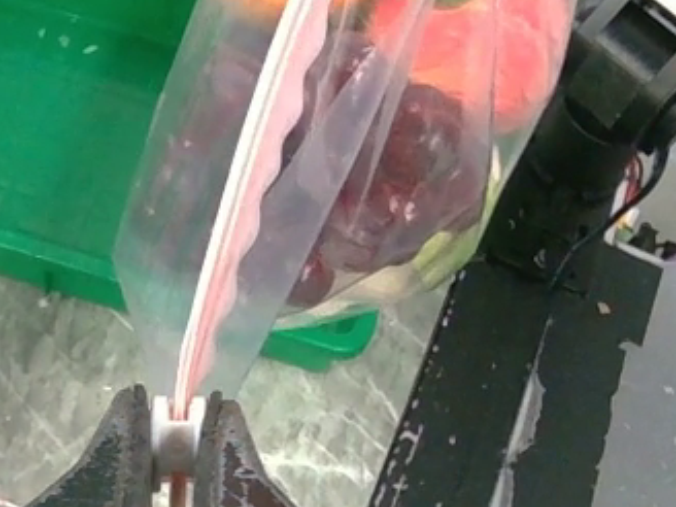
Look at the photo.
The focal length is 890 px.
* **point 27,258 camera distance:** 47.9 centimeters.
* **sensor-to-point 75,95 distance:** 60.8 centimeters.
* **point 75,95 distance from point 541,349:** 35.3 centimeters.
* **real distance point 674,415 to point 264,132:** 49.3 centimeters.
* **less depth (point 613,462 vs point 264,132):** Point 264,132.
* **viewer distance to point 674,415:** 56.8 centimeters.
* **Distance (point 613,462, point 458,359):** 10.7 centimeters.
